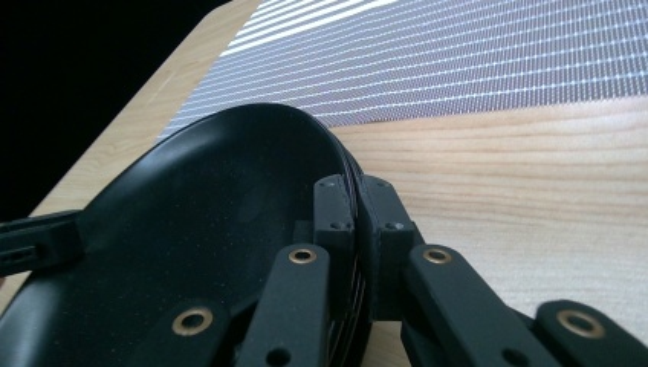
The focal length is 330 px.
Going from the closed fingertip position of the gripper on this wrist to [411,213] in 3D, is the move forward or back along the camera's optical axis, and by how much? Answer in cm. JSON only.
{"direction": "forward", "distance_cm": 4.5}

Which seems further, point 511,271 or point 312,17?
point 312,17

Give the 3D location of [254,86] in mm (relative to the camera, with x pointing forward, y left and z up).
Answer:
(327, 68, 95)

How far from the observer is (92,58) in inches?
40.67

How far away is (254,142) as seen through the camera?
0.633 ft

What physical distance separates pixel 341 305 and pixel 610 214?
10.8 cm

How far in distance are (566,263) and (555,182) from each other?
3.5cm

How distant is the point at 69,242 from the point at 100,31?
1.128m

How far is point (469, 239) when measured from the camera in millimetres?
137

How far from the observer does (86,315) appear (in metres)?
0.184

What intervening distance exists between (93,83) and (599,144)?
127.9 centimetres

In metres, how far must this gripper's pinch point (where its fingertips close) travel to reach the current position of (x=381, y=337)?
0.054

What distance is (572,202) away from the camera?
127 mm

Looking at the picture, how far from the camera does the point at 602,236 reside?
0.116 meters

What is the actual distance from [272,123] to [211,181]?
5.4 cm

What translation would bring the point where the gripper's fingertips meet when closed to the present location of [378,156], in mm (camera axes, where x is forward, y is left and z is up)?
(78, -22, 22)

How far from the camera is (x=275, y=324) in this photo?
52mm

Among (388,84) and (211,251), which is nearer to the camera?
(211,251)

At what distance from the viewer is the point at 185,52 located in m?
0.523

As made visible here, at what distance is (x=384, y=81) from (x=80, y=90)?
1.146 meters

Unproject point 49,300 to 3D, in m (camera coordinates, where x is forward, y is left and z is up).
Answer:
(0.190, 0.158, -0.068)

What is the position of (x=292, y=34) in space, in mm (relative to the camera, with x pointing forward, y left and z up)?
(361, 34, 162)

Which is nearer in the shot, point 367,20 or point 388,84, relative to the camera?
point 388,84

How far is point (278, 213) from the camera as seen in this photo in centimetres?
16.8

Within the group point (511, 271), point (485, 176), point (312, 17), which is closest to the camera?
point (511, 271)

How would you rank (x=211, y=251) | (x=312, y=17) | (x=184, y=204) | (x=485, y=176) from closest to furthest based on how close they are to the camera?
(x=485, y=176) → (x=211, y=251) → (x=184, y=204) → (x=312, y=17)

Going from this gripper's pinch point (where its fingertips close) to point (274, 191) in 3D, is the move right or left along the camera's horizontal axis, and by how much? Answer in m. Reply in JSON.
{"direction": "left", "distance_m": 0.035}
